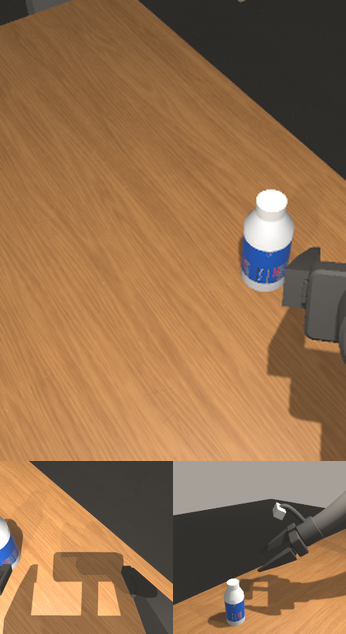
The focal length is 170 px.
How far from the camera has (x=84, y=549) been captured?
0.976ft

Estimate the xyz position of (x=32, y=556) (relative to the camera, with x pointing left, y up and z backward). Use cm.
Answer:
(9.0, -1.5, -27.6)

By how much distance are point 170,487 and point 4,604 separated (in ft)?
5.329

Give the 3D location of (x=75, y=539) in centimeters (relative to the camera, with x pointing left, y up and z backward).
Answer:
(1.9, 1.4, -30.3)

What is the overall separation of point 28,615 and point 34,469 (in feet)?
0.973

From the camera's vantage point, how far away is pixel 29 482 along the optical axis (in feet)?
1.135

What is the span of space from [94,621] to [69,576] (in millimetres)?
74

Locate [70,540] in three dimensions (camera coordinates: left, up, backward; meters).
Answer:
(0.029, 0.012, -0.301)

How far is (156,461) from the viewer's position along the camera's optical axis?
5.400 feet

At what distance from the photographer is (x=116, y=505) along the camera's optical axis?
134.7 centimetres

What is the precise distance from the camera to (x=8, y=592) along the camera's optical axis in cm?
24.6

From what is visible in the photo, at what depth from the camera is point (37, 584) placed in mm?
258

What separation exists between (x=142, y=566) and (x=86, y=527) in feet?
0.386

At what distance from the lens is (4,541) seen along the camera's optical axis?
19.6 centimetres

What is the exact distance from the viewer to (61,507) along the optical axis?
12.96 inches

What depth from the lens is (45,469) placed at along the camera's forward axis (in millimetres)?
1408
